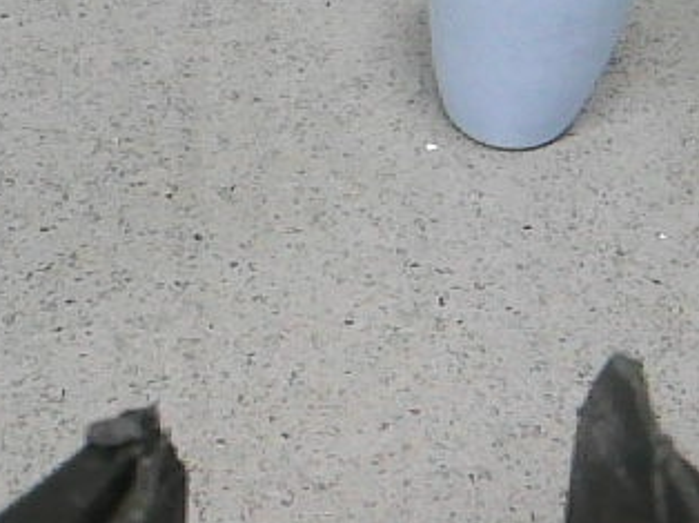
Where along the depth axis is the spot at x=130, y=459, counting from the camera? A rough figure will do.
approximately 4 inches
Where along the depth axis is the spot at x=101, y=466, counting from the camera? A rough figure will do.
approximately 4 inches
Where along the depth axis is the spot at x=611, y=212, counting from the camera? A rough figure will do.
approximately 16 inches
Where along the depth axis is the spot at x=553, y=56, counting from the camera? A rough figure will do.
approximately 14 inches
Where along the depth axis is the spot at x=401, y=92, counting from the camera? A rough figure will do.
approximately 17 inches
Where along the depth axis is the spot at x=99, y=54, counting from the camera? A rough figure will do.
approximately 18 inches
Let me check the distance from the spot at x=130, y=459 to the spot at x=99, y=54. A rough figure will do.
approximately 15 inches
